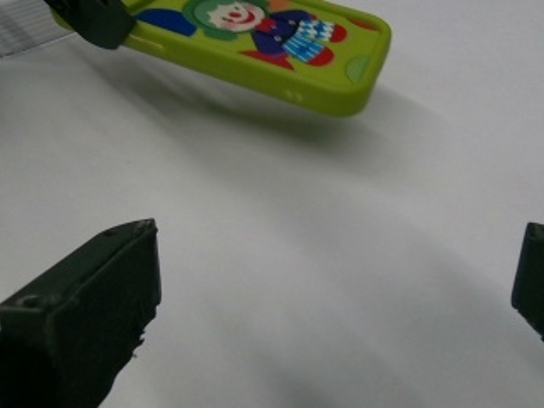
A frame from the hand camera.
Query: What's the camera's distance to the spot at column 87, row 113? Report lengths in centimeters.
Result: ~24.1cm
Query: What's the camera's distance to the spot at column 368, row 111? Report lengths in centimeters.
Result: ~22.3cm
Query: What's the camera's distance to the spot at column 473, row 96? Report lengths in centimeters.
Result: ~22.5cm
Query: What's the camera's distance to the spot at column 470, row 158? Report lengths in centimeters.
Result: ~19.2cm
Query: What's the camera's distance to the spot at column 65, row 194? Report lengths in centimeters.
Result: ~19.9cm
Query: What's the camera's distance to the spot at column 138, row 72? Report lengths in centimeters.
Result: ~26.7cm
